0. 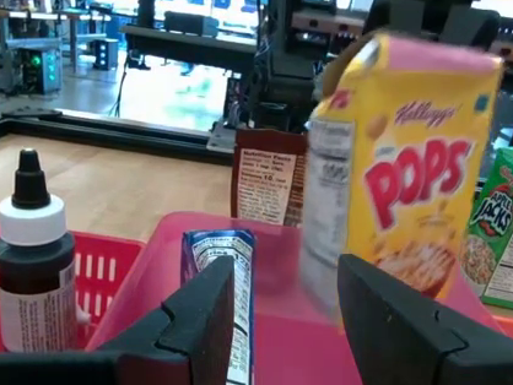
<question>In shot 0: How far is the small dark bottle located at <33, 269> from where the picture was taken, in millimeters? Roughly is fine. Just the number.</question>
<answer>174</answer>
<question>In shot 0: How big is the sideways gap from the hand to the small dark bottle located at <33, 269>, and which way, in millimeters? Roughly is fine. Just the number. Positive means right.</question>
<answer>-104</answer>
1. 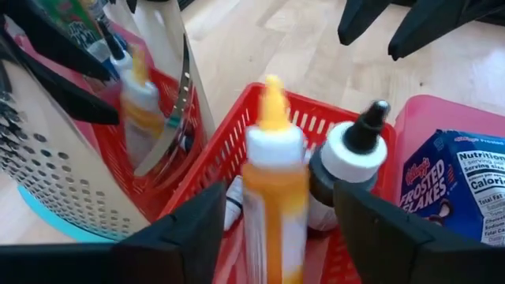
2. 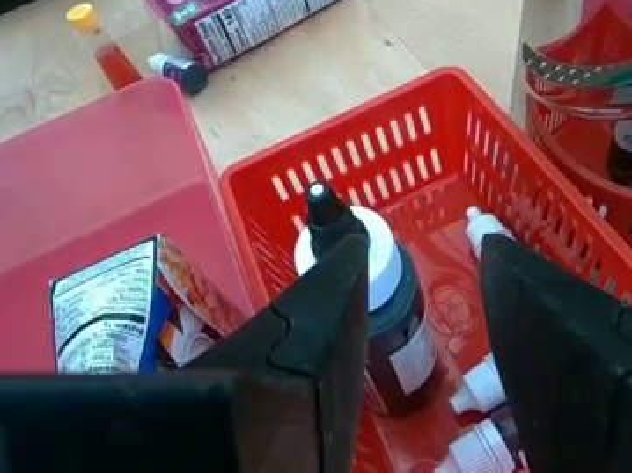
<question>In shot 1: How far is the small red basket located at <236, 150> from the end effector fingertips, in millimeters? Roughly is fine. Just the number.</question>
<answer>92</answer>
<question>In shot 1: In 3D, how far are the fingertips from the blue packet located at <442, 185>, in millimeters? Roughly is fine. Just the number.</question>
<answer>110</answer>
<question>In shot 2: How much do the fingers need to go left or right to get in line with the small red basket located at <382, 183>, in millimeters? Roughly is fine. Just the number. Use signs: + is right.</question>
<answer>-3</answer>
